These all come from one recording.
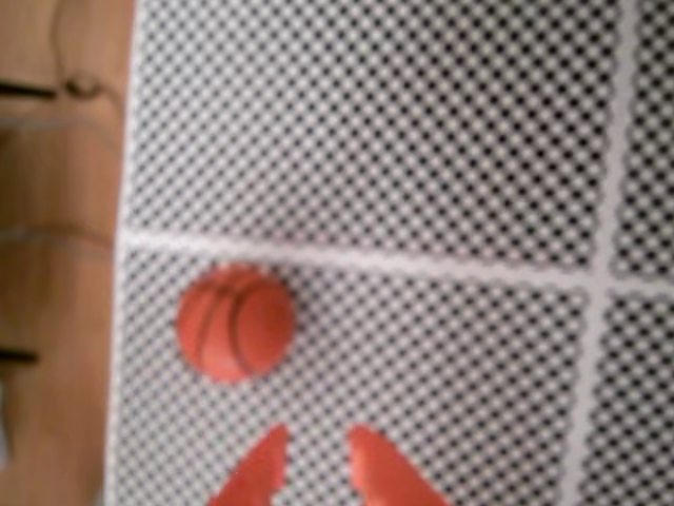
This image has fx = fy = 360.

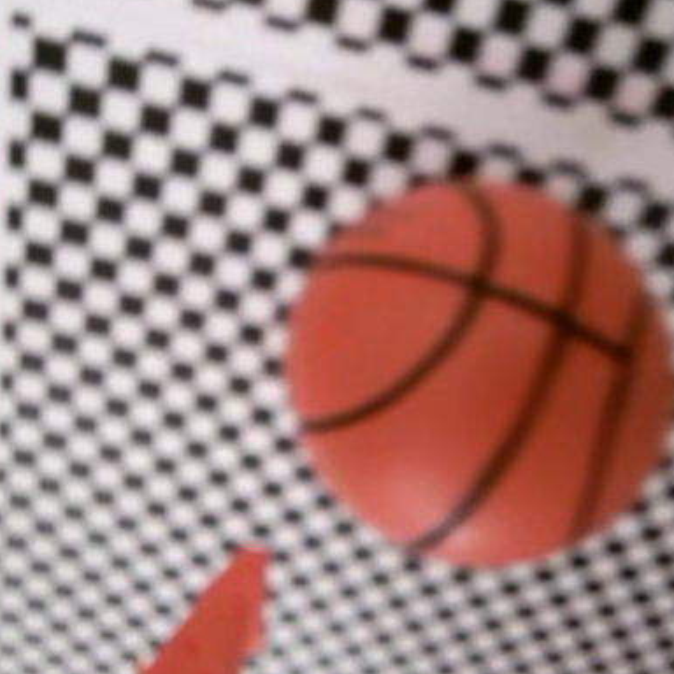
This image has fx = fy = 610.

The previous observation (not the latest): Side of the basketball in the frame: left.
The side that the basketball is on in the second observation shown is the right.
